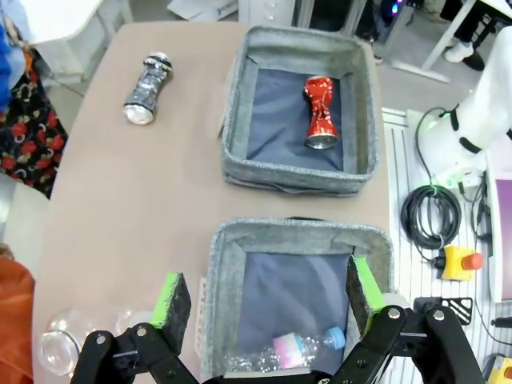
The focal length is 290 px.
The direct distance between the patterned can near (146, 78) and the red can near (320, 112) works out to 306 mm.
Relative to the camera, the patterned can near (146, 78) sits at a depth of 461 mm.
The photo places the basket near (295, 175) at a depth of 385 mm.
